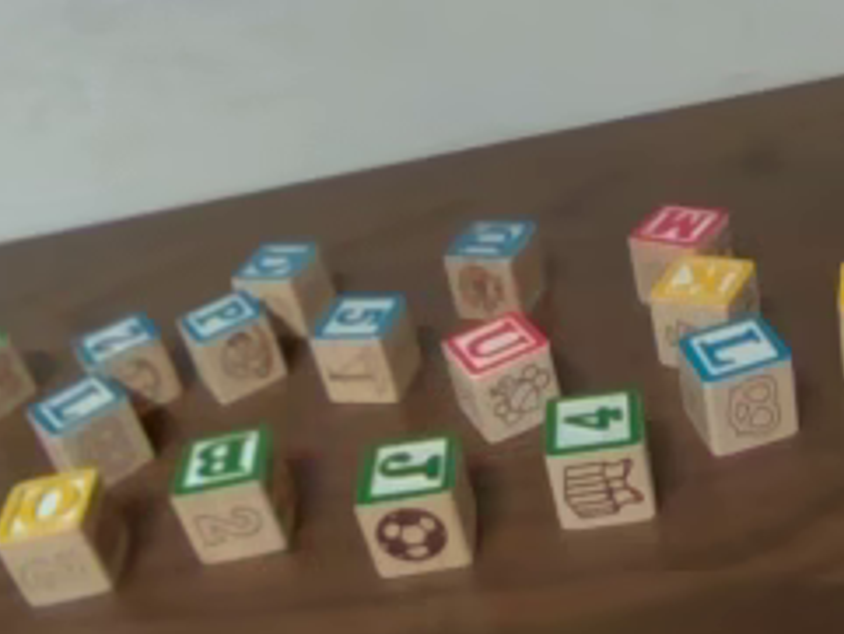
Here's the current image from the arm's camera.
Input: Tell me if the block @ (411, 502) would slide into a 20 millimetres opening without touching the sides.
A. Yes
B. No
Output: B.
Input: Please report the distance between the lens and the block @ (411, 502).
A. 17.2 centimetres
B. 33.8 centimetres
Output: B.
